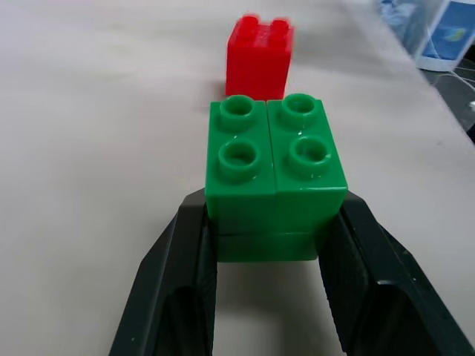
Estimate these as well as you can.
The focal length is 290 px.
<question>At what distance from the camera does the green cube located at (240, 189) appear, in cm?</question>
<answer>Approximately 6.9 centimetres.</answer>
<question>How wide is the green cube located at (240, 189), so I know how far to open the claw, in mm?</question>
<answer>I'd say 16 millimetres.</answer>
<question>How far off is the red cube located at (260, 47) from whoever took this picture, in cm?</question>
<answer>Close to 13.4 centimetres.</answer>
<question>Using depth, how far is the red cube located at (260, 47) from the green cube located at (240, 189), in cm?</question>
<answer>I'd say 9.1 centimetres.</answer>
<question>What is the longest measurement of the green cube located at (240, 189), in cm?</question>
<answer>close to 3.9 centimetres</answer>
